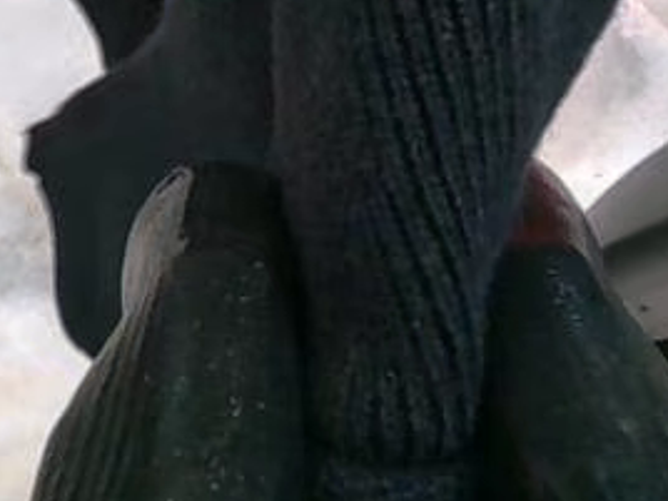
Input: hey which is further back, the spot at pixel <392, 228> or the spot at pixel <26, 320>
Output: The spot at pixel <26, 320>
Input: distance from the spot at pixel <332, 200> to the spot at pixel <519, 297>?
Output: Approximately 14mm
Input: How far is the spot at pixel <210, 322> from where the picture was taken?
Output: Approximately 62mm
Input: In this image, is the spot at pixel <295, 322> over 30mm away from the camera? True or false?
Output: True
Input: the depth at the spot at pixel <332, 200>?
Output: Approximately 64mm
